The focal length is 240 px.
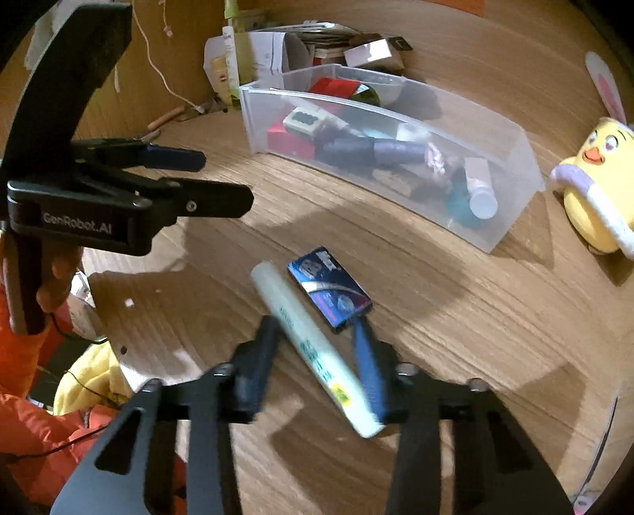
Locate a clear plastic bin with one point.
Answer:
(511, 159)

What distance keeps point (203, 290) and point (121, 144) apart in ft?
0.410

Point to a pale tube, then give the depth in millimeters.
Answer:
(313,349), 107 millimeters

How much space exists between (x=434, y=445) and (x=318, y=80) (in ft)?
1.127

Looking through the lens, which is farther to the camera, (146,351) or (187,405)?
(146,351)

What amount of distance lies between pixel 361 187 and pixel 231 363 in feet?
0.559

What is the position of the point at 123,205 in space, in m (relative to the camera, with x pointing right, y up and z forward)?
(-0.069, 0.021, 0.068)

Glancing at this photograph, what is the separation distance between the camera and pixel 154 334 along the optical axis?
0.412 feet

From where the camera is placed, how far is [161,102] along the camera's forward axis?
12.94 inches

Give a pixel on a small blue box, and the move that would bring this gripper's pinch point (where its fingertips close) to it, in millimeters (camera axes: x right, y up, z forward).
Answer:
(329,293), offset (8, 20, 4)

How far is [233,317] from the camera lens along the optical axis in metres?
0.133

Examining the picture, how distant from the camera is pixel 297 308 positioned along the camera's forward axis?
0.121 meters

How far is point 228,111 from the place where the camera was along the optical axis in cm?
34.5

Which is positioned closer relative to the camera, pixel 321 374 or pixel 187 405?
pixel 187 405

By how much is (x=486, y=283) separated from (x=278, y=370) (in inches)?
5.82

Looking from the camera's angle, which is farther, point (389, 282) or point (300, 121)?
point (300, 121)

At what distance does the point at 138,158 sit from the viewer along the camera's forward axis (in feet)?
0.439

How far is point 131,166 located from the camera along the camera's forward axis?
0.131m

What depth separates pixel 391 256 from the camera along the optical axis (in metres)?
0.156

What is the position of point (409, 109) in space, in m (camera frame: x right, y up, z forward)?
(0.119, 0.189, 0.239)
